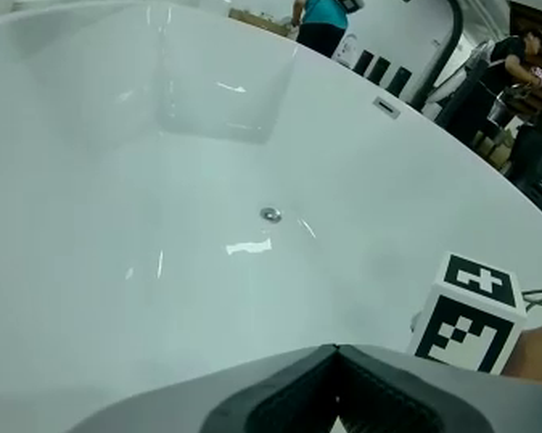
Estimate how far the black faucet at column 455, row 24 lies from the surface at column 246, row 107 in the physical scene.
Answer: About 83.2 centimetres apart.
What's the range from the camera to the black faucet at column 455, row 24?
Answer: Depth: 37.2 centimetres.
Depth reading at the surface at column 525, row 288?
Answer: It's roughly 26.0 centimetres from the lens.
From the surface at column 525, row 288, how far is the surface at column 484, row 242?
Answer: Estimated: 11.4 centimetres.
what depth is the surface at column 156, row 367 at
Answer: 36.4 centimetres from the camera.
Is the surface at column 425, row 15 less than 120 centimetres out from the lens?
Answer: nope
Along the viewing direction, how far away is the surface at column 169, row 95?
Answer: 92.3 centimetres.
